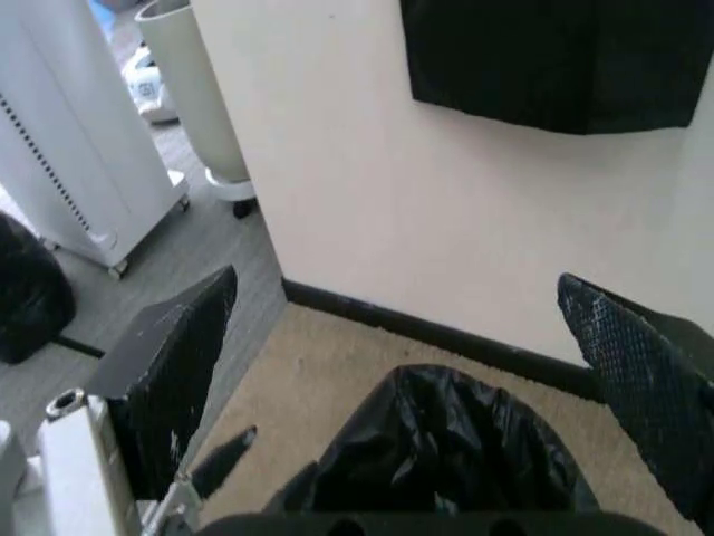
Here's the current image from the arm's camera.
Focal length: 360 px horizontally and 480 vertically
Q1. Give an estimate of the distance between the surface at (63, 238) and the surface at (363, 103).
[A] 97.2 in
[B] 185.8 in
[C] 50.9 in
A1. C

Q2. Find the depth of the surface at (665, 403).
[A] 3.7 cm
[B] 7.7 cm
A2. B

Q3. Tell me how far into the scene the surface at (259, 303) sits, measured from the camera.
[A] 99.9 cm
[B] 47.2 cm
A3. A

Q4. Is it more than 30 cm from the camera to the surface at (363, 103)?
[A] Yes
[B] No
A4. A

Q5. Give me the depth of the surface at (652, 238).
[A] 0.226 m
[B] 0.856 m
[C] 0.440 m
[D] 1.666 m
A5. C

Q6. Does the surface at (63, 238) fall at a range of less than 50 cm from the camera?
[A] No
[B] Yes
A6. A

